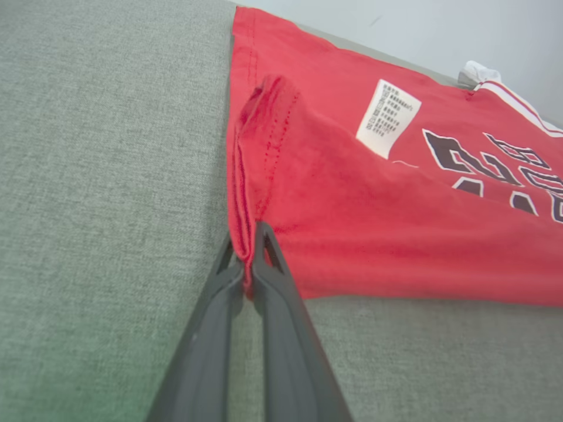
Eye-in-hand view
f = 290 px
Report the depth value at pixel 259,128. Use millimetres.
149 mm, roughly.
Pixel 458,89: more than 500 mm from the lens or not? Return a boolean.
false
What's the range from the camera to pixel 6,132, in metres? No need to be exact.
About 0.11 m from the camera.
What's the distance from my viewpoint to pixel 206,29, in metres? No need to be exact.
The depth is 0.22 m.
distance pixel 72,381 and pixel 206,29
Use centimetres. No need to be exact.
~25 cm
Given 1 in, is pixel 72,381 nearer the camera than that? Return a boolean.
false
